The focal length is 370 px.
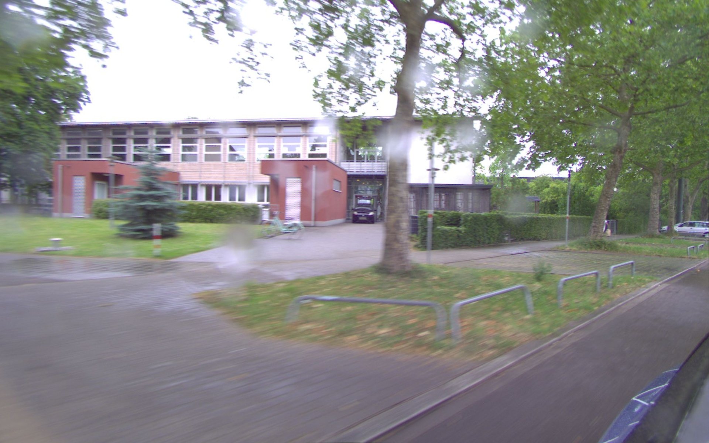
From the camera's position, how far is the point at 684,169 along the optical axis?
102 feet

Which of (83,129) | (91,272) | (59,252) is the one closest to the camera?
(91,272)

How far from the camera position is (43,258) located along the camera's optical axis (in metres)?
9.79

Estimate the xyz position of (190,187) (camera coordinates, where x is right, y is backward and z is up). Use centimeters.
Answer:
(-1421, -3268, 254)

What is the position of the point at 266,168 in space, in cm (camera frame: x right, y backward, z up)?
(-520, -2276, 289)

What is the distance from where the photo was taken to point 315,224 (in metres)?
22.2

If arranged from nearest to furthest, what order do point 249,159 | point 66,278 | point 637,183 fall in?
point 66,278 < point 249,159 < point 637,183

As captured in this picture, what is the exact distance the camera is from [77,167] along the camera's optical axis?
25399 millimetres

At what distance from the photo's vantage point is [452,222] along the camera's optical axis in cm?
1739

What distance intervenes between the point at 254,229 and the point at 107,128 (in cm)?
2496

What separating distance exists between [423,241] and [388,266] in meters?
6.95

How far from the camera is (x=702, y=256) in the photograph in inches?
604

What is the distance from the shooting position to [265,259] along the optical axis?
34.7 feet

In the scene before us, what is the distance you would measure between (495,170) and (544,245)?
3074 centimetres

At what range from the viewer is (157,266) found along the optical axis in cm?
881

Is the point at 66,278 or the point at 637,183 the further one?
the point at 637,183

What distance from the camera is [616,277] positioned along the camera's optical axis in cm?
856

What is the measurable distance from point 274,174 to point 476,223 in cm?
1286

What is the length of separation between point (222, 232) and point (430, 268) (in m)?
11.0

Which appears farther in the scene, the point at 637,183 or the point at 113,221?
the point at 637,183

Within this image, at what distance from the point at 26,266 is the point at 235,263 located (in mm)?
4593

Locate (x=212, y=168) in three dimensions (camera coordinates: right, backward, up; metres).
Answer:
(-12.02, -31.96, 4.07)

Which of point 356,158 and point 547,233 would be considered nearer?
point 547,233
